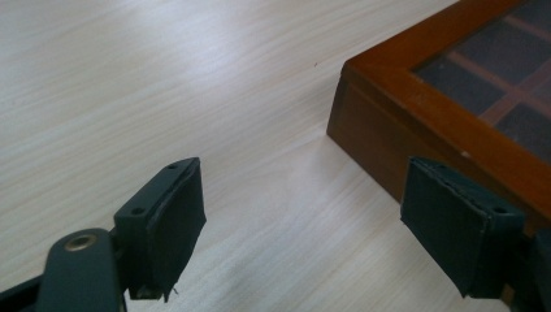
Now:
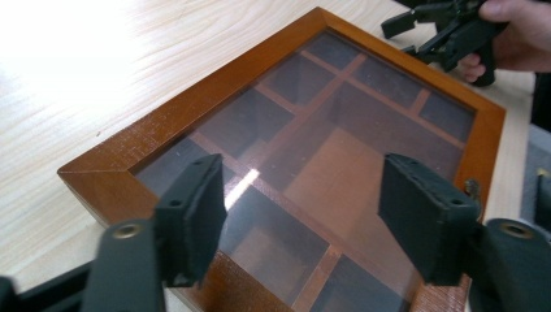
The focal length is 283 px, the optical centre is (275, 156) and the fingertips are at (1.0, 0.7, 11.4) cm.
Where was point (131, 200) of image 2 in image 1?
[420, 92]
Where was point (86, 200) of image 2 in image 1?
[380, 88]
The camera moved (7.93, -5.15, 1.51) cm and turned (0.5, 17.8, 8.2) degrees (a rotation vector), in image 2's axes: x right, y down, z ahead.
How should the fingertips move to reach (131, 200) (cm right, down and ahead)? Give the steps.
Same point in image 1: (420, 92)
Lens distortion: small
Without the rotation = (420, 92) rotated by (-0.5, -17.8, -8.2) degrees = (313, 88)
Shift in x = 313 - 131 = 182 px
Pixels from centre = 313 - 275 = 38 px
Depth = (focal length · move right - pixels from centre · move ahead) / shift = (283 · 7.93 - 38 · 1.51) / 182 = (2244.19 - 57.38) / 182 = 2186.81 / 182 = 12.0 cm
Right of the camera = (x - centre x) · depth / focal length = (131 - 275) · 12.0 / 283 = -6.1 cm
Down from the camera = (y - centre y) · depth / focal length = (200 - 156) · 12.0 / 283 = 1.9 cm
From the fingertips = (right, down, depth) - fingertips = (-6.1, 1.9, 12.0) - (1.0, 0.7, 11.4) = (-7.1, 1.2, 0.6) cm
Would closing now pinch that exact spot? no
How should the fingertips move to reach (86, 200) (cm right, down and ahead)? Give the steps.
Same point in image 1: (380, 88)
Lens distortion: small
Without the rotation = (380, 88) rotated by (-0.5, -17.8, -8.2) degrees = (278, 87)
Shift in x = 278 - 86 = 192 px
Pixels from centre = 278 - 275 = 3 px
Depth = (focal length · move right - pixels from centre · move ahead) / shift = (283 · 7.93 - 3 · 1.51) / 192 = (2244.19 - 4.53) / 192 = 2239.66 / 192 = 11.7 cm
Right of the camera = (x - centre x) · depth / focal length = (86 - 275) · 11.7 / 283 = -7.8 cm
Down from the camera = (y - centre y) · depth / focal length = (200 - 156) · 11.7 / 283 = 1.8 cm
From the fingertips = (right, down, depth) - fingertips = (-7.8, 1.8, 11.7) - (1.0, 0.7, 11.4) = (-8.8, 1.1, 0.3) cm
Would closing now pinch that exact spot? no
